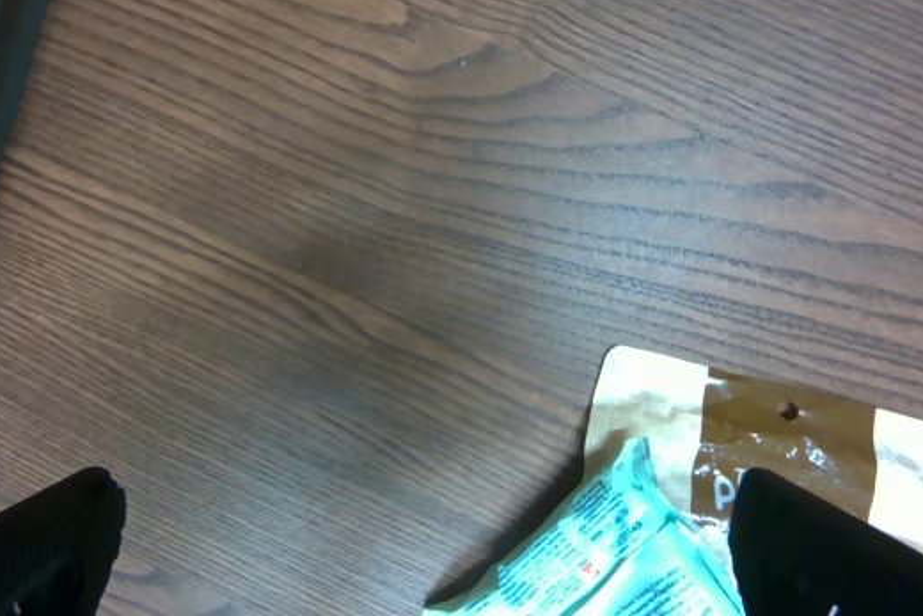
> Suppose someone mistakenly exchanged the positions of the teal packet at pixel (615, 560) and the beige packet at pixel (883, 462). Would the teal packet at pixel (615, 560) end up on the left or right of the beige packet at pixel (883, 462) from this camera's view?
right
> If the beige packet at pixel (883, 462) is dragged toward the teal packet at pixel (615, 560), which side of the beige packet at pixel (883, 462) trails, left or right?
right
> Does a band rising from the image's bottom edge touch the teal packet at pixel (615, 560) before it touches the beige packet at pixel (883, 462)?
yes
